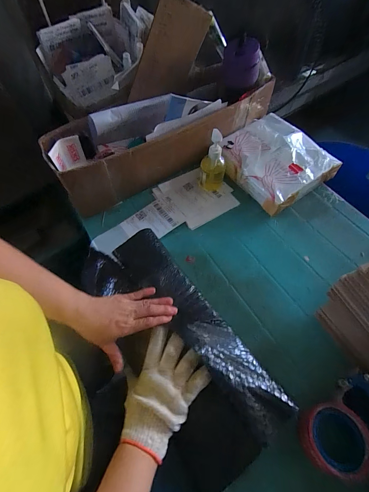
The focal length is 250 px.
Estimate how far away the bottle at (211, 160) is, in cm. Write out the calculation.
Opposite edges: (215, 128), (211, 192)
Physical size: about 15.6 cm
Size in the image = sqrt((215 - 211)^2 + (192 - 128)^2) = 64 px
Depth = focal length * physical size / size in the image = 250 * 15.6 / 64 = 60.9 cm
